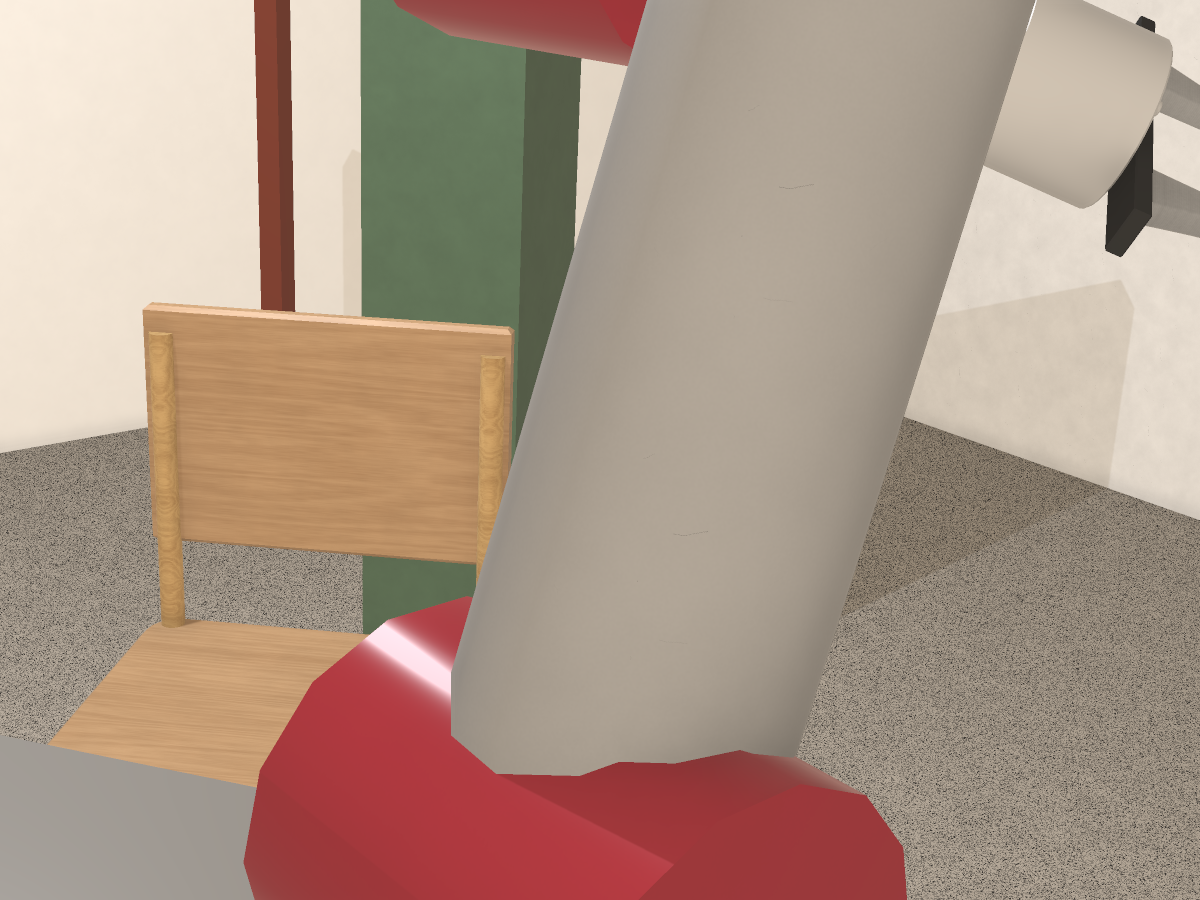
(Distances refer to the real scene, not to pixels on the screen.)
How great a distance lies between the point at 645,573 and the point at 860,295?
0.073 meters

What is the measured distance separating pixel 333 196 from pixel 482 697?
404.2 centimetres

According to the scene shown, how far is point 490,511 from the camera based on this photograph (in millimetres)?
1948

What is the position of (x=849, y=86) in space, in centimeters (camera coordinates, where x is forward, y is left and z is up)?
(34.5, -5.0, 7.3)

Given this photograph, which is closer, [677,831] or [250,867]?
[677,831]

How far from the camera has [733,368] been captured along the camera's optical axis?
35.2 cm

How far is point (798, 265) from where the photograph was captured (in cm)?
34.9

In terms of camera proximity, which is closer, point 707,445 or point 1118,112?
point 707,445

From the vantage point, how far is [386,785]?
1.256 feet

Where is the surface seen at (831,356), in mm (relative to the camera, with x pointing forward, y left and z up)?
(355, -48, 19)

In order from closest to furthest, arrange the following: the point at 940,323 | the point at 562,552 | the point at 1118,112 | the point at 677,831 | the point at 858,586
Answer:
the point at 677,831 → the point at 562,552 → the point at 1118,112 → the point at 858,586 → the point at 940,323

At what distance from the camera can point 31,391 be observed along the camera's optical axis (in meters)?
3.949

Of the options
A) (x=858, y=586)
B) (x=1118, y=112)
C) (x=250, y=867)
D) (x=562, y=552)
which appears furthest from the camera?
(x=858, y=586)

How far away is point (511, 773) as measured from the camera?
368 millimetres

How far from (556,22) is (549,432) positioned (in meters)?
0.191

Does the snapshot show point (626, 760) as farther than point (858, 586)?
No

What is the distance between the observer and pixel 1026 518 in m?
3.817

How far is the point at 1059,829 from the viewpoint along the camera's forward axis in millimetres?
2571

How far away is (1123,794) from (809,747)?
0.492 metres

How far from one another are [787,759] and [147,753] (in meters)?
1.488

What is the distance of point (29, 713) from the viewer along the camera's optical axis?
9.116 ft

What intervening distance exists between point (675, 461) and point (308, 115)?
157.44 inches

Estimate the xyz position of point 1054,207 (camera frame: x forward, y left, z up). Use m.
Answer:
(4.013, -1.064, 0.568)
